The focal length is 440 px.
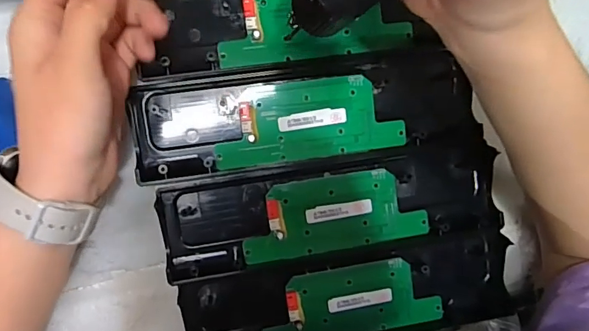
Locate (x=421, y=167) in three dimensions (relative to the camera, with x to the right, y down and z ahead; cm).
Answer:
(9.6, 0.2, 33.9)

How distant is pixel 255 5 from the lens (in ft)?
1.003

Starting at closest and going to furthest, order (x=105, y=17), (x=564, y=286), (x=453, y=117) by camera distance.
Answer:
(x=105, y=17), (x=564, y=286), (x=453, y=117)

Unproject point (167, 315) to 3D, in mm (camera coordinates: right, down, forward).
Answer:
(-94, 112, 316)

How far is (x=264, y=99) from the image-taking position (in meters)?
0.313

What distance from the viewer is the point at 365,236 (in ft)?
1.066

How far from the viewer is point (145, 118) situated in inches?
12.03

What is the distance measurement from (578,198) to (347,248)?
14.7 centimetres

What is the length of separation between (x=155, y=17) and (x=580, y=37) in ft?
1.012

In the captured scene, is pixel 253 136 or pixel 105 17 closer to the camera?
pixel 105 17

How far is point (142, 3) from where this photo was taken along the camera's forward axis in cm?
25.4

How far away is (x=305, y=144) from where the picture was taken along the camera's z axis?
1.045 feet

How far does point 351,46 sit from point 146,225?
0.642ft

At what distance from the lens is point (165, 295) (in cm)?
31.7

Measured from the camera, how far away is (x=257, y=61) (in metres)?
0.314

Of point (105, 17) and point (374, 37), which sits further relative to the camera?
point (374, 37)

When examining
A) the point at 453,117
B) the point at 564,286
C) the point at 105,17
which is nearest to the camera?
the point at 105,17

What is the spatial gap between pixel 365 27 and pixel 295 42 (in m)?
0.052

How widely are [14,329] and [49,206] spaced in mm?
91

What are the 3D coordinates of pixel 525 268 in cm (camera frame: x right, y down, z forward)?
(18.6, 8.3, 35.7)

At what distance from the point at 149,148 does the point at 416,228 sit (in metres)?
0.204

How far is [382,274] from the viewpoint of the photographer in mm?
328

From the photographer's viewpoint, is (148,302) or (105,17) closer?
(105,17)
